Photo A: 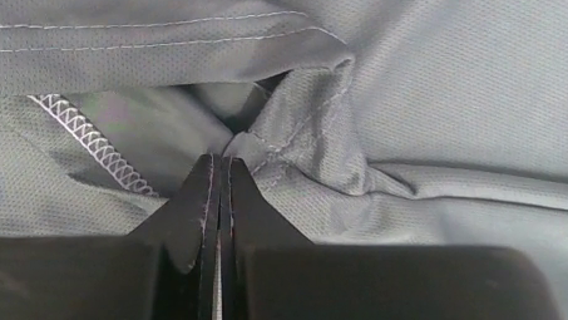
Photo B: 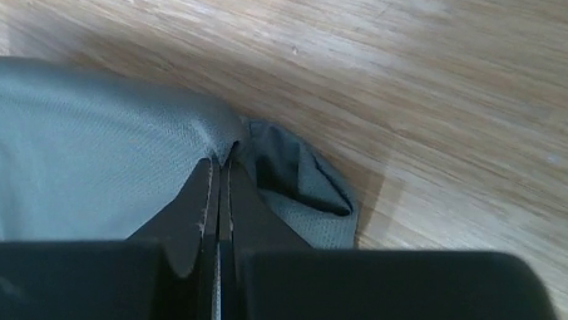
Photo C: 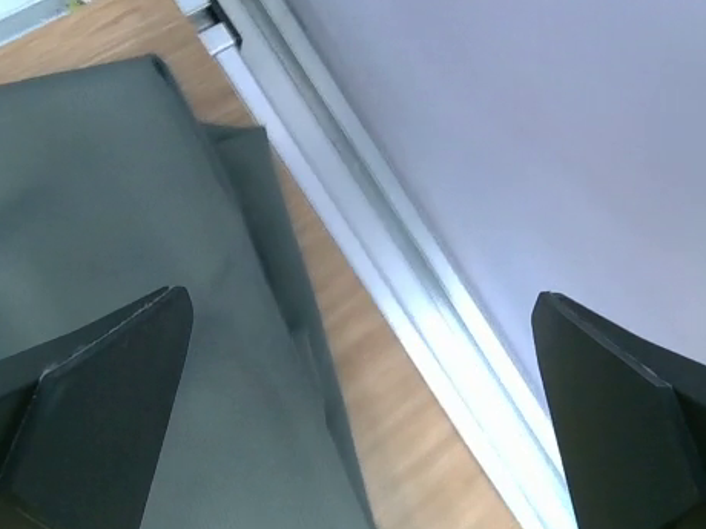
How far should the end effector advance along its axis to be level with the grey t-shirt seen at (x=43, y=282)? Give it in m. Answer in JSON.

{"value_m": 0.028}

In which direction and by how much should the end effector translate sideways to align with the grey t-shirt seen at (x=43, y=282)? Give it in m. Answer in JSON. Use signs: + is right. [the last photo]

{"right_m": -0.101}

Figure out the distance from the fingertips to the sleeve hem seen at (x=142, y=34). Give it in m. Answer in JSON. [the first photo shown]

{"value_m": 0.046}

